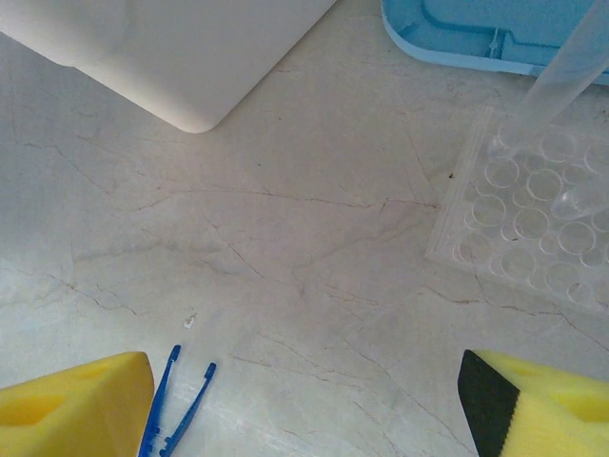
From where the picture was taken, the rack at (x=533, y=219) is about 18.9 cm away.
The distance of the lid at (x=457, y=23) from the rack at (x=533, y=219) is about 11.9 cm.
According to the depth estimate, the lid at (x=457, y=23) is 21.3 cm from the camera.
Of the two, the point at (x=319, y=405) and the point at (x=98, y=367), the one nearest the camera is the point at (x=98, y=367).
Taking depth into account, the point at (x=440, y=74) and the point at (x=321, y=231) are 11.5 cm apart.
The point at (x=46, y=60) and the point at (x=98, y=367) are 29.3 cm apart.
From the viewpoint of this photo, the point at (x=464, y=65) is 20.7 cm away.
